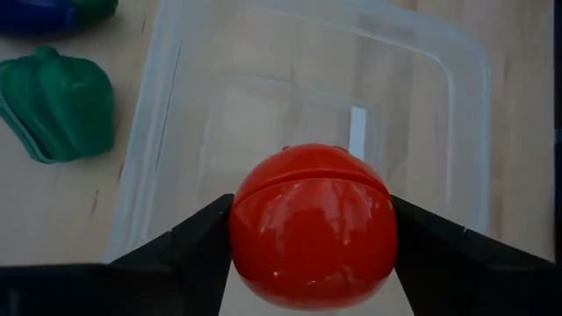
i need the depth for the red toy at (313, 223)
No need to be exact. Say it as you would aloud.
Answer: eighty-one millimetres
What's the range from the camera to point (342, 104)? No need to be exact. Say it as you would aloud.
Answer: two hundred twenty-four millimetres
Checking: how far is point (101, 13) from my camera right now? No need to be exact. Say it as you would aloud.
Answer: one hundred sixty-three millimetres
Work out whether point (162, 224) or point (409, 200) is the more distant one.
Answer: point (409, 200)
